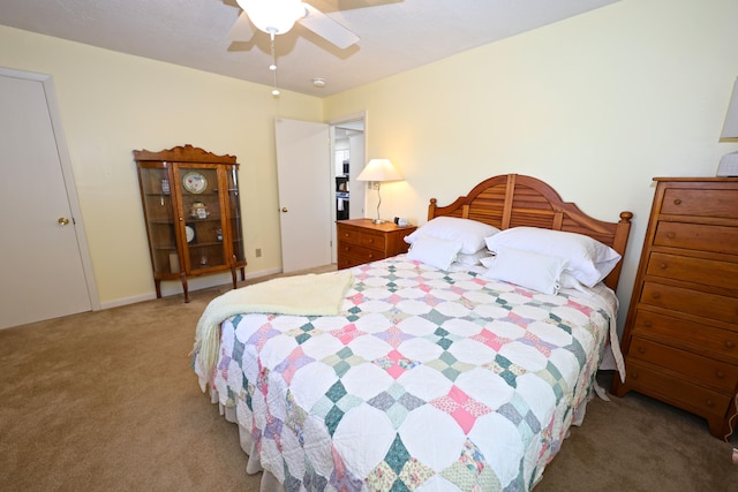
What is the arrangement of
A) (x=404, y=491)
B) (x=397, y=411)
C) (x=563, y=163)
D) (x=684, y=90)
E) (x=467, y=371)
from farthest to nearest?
(x=563, y=163) > (x=684, y=90) > (x=467, y=371) > (x=397, y=411) > (x=404, y=491)

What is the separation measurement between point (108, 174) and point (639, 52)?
4377 millimetres

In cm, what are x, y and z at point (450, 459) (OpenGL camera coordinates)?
(21, -55, -77)

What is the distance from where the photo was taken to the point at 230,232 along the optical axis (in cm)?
346

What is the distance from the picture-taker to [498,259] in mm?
2043

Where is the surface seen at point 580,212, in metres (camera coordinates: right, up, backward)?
(1.53, 0.24, -2.17)

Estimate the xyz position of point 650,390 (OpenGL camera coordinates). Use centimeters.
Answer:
(167, -86, -178)

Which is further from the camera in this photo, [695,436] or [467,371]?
[695,436]

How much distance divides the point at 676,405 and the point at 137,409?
3.12 meters

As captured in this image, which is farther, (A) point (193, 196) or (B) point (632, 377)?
(A) point (193, 196)

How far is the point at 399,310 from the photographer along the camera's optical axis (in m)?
1.50

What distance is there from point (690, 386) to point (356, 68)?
3.47 meters

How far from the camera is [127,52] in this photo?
2.78 meters

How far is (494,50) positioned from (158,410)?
3.50 m

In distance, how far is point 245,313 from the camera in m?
1.47

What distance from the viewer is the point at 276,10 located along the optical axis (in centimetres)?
135

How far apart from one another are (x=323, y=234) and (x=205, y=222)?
1.62 metres

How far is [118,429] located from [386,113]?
3.43 metres

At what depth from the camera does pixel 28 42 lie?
2.43 m

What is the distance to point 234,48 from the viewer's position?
2.60 m

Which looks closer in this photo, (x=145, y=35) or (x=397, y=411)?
(x=397, y=411)

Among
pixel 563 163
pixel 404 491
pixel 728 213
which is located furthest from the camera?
pixel 563 163

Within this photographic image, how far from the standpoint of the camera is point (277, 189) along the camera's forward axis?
4.03 meters
